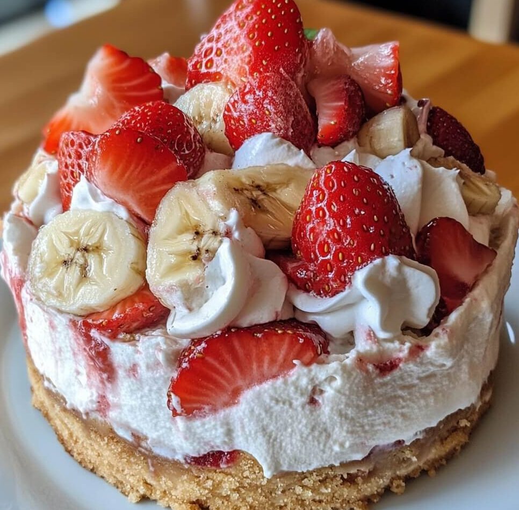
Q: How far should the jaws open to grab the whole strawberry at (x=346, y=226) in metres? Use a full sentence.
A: The whole strawberry at (x=346, y=226) is roughly 0.031m across.
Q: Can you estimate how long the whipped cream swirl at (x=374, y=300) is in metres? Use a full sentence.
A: Judging from the image, the whipped cream swirl at (x=374, y=300) is about 0.033m long.
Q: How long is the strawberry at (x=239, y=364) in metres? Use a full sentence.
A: In real life, the strawberry at (x=239, y=364) is about 0.038m long.
